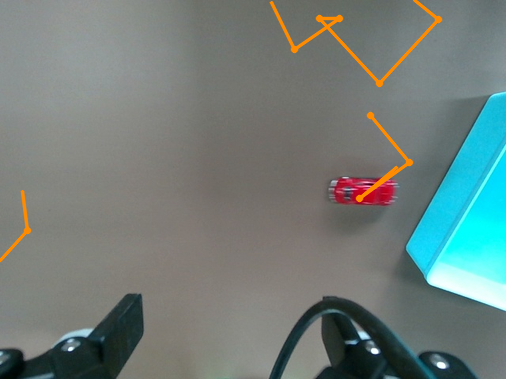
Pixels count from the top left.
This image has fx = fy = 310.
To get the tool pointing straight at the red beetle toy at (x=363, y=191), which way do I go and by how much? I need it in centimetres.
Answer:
18.8 centimetres right, 2.0 centimetres up
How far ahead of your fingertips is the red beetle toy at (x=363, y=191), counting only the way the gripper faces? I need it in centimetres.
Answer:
about 33.0 centimetres
